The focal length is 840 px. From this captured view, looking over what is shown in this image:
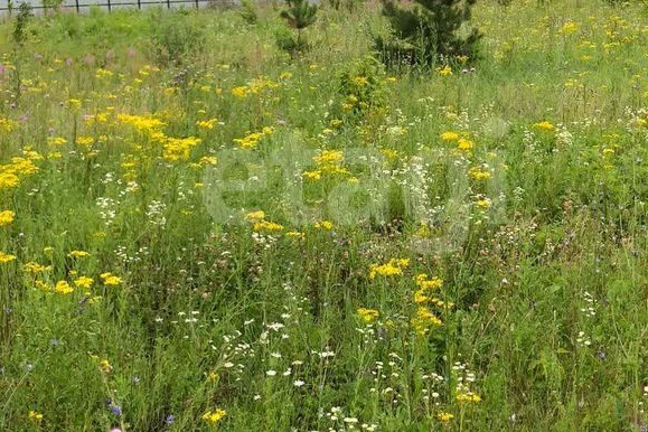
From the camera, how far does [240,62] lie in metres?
11.2

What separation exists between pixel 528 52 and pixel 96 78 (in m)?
5.46

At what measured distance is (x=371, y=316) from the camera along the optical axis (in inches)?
137

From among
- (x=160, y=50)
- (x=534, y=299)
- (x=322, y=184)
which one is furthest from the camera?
(x=160, y=50)

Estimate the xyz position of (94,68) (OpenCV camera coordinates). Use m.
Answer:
(-3.09, -1.99, 11.44)

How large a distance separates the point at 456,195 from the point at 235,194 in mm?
1323

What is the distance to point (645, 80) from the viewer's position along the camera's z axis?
8305 millimetres

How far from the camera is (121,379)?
9.89ft

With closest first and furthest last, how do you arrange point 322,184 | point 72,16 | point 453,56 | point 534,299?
point 534,299
point 322,184
point 453,56
point 72,16

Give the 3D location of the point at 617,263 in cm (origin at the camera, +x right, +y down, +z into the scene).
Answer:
(142, 23, 402)

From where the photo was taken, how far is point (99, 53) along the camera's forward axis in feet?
43.9

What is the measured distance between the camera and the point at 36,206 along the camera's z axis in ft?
17.4

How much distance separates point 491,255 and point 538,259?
28cm

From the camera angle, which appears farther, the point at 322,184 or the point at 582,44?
the point at 582,44

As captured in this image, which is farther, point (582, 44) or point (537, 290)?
point (582, 44)

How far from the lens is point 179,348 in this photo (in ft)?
11.6

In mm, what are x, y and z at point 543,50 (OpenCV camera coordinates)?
(2882, -2167, 10881)

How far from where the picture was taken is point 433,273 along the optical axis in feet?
13.2

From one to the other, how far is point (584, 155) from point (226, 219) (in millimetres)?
2498

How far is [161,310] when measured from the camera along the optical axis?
3.83 m

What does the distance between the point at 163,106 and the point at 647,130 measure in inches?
171

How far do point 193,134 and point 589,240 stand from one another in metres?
3.78

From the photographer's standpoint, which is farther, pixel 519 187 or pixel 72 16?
pixel 72 16
